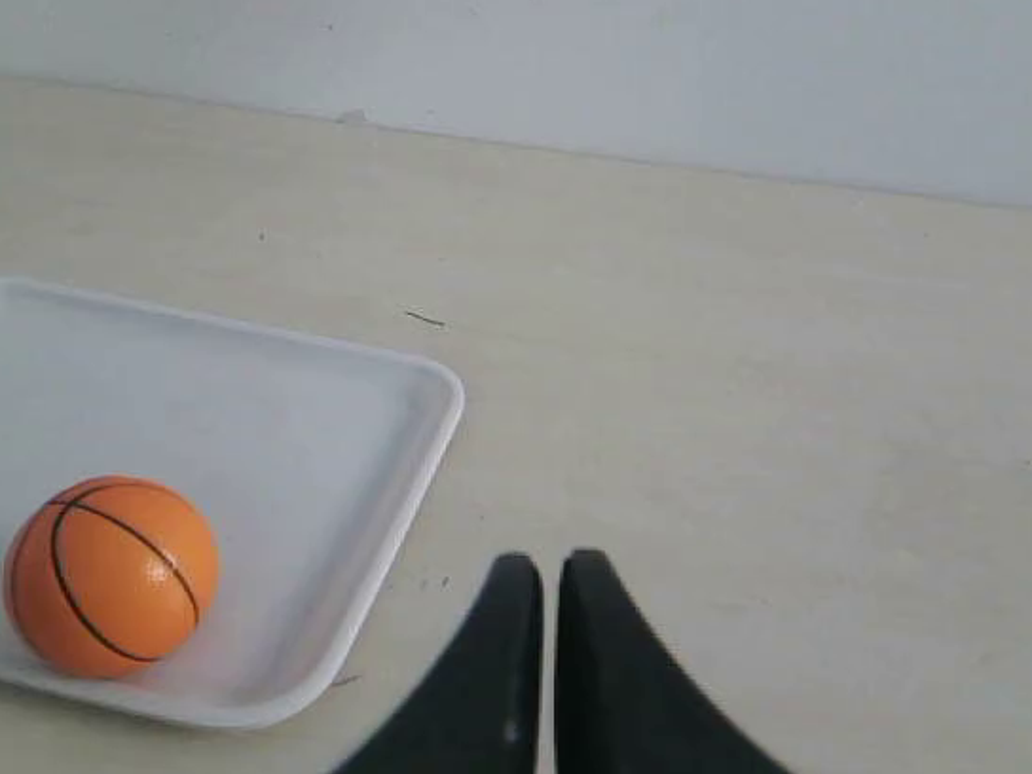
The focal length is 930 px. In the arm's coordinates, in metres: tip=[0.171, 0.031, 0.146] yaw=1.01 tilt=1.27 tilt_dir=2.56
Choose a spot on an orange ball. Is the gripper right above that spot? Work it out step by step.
Orange ball: at (110, 573)
Going straight down, the gripper lands: below the picture
Error right in the picture ≈ -0.119 m
Error up in the picture ≈ 0.106 m
Picture right, in the arm's axes = (cos(yaw), sin(yaw)) = (cos(1.01), sin(1.01)) = (0.532, 0.847)
Picture up, in the arm's axes = (-sin(yaw), cos(yaw)) = (-0.847, 0.532)
Move = error right * picture right + error up * picture up = -0.119 * (0.532, 0.847) + 0.106 * (-0.847, 0.532) = (-0.153, -0.044) m
Goal = tip + move = (0.171, 0.031) + (-0.153, -0.044) = (0.018, -0.013) m
Length of the move = sqrt((-0.153)^2 + (-0.044)^2) = 0.159 m
Lined up (within 0.02 m)? 0.159 >= 0.02, so no
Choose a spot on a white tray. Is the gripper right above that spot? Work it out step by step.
White tray: at (277, 401)
Going straight down, the gripper lands: below the picture
Error right in the picture ≈ -0.110 m
Error up in the picture ≈ 0.247 m
Picture right, in the arm's axes = (cos(yaw), sin(yaw)) = (cos(1.01), sin(1.01)) = (0.532, 0.847)
Picture up, in the arm's axes = (-sin(yaw), cos(yaw)) = (-0.847, 0.532)
Move = error right * picture right + error up * picture up = -0.110 * (0.532, 0.847) + 0.247 * (-0.847, 0.532) = (-0.268, 0.038) m
Goal = tip + move = (0.171, 0.031) + (-0.268, 0.038) = (-0.097, 0.069) m
Length of the move = sqrt((-0.268)^2 + 0.038^2) = 0.271 m
Lined up (within 0.02 m)? 0.271 >= 0.02, so no
